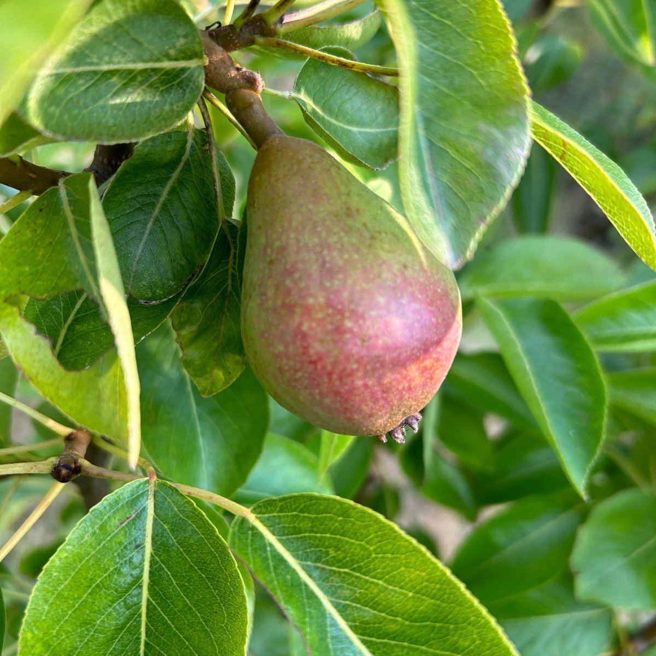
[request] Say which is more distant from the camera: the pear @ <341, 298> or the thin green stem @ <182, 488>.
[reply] The thin green stem.
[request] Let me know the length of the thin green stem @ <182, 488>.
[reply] 0.046 m.
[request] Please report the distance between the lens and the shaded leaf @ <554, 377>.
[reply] 0.334 m.
